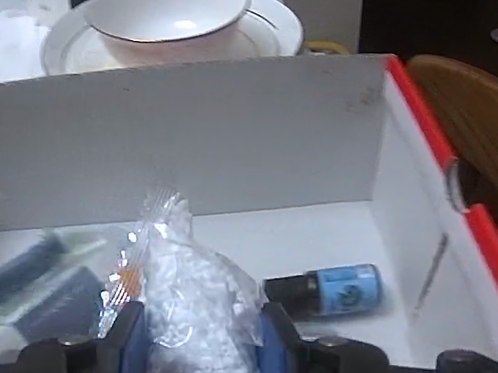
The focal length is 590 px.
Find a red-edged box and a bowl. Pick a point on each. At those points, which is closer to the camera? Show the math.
Red-edged box: at (303, 164), depth ≈ 34.6 cm
Bowl: at (154, 15), depth ≈ 43.6 cm
Compare the depths: 34.6 < 43.6
Closer: red-edged box
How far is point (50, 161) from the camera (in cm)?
33.2
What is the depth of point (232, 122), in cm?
32.4
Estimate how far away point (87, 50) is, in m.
0.459
